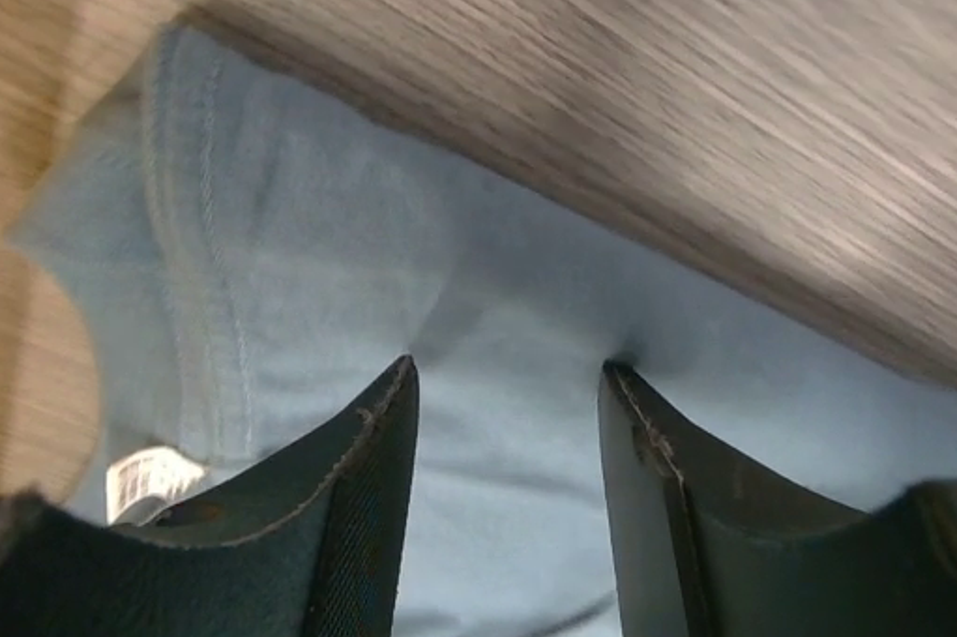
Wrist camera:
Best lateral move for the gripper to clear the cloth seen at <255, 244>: right.
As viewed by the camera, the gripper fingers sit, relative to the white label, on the right.
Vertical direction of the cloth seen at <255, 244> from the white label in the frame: up
